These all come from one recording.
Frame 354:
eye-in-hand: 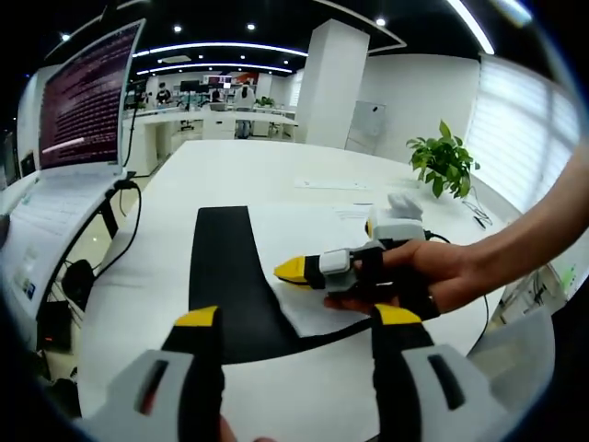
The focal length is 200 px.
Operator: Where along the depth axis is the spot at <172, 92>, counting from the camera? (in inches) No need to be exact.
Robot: Around 145 inches
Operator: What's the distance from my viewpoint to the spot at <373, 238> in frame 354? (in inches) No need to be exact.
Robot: Around 9 inches
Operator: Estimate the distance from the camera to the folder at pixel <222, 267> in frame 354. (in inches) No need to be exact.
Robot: Around 11 inches
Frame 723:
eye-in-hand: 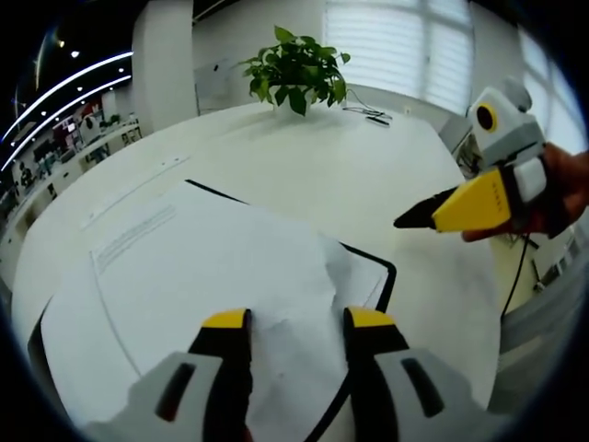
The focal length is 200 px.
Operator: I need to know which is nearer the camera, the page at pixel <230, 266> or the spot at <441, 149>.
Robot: The page at pixel <230, 266>
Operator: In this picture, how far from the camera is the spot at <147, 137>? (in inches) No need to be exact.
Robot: Around 25 inches
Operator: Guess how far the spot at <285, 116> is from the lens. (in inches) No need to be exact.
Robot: Around 25 inches
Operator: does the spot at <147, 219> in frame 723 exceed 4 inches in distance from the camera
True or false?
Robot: True
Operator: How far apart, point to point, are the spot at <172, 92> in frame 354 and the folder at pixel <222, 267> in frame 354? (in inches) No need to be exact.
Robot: Around 237 inches
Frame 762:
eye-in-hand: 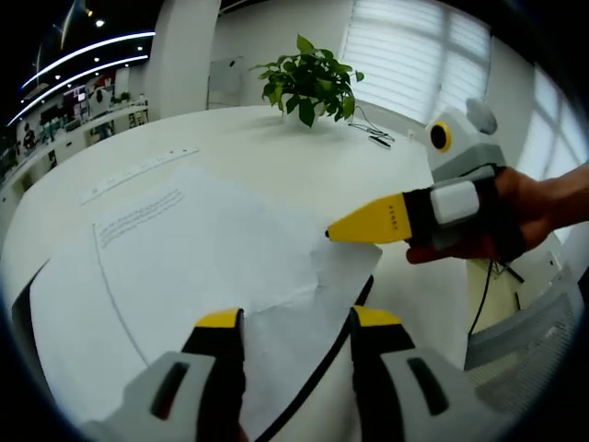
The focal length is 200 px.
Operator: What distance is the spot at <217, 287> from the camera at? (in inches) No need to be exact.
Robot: Around 6 inches
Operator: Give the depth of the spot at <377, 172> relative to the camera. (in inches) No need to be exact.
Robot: Around 17 inches
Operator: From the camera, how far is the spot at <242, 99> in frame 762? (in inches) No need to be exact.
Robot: Around 99 inches
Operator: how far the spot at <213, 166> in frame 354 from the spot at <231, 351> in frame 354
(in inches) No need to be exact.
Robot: Around 23 inches
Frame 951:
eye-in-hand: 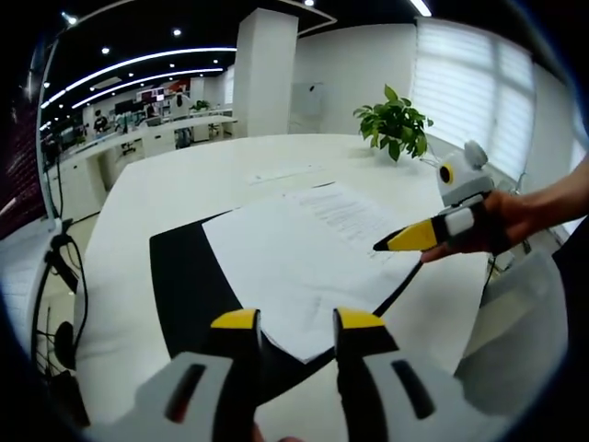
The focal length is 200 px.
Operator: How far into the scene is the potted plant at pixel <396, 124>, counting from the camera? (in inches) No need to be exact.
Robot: Around 29 inches
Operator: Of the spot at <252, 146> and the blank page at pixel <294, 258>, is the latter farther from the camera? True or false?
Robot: False
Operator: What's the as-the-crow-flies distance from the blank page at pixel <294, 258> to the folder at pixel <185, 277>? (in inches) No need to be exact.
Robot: Around 7 inches
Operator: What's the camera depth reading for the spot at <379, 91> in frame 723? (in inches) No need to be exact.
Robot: Around 64 inches
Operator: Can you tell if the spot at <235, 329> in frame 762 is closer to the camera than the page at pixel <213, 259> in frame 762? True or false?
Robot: True
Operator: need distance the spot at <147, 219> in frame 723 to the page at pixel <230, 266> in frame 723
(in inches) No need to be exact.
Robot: Around 6 inches
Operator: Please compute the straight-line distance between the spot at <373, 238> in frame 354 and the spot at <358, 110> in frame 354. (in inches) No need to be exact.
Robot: Around 149 inches
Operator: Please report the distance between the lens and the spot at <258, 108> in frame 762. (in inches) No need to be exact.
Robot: Around 41 inches
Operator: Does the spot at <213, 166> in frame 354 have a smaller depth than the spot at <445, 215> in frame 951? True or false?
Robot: False
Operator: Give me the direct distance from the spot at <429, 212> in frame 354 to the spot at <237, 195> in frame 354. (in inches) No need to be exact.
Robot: Around 27 inches
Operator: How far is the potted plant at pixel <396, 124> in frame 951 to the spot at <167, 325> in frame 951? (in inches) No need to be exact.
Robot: Around 40 inches
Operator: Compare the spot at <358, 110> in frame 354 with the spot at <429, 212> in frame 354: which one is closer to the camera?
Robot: The spot at <429, 212> in frame 354
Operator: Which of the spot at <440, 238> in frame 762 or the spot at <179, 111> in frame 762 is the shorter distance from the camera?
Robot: The spot at <440, 238> in frame 762
